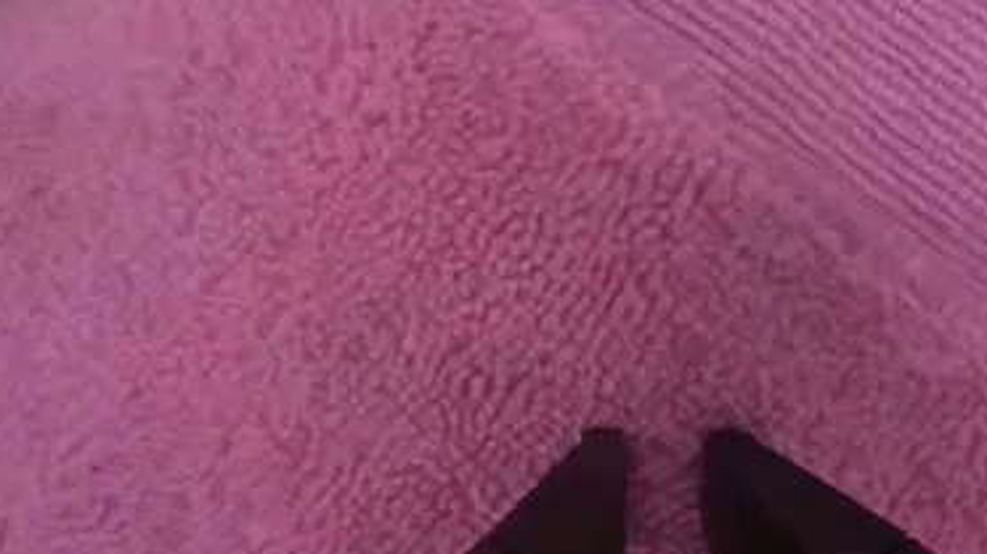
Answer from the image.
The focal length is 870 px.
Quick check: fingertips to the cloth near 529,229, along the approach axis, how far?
About 0.010 meters, forward only.
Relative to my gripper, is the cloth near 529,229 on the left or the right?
I'm going with left.
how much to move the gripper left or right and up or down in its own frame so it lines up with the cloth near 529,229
It's 0.017 meters to the left and 0.027 meters up.
